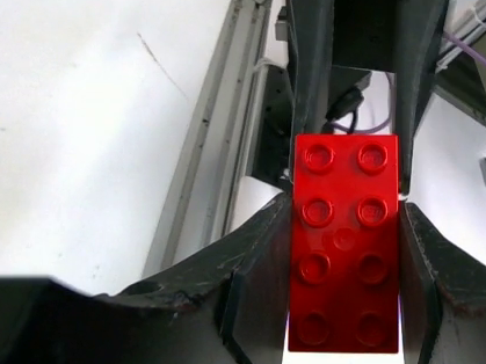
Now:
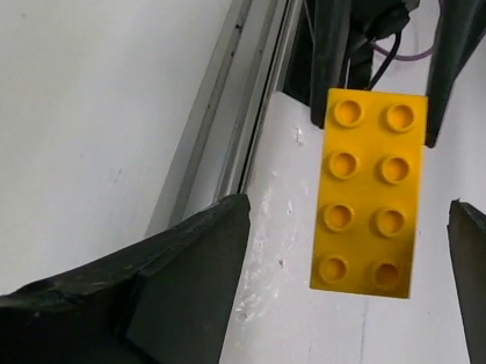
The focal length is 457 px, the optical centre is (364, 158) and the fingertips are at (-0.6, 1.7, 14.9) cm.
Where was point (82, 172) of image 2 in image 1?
[62, 270]
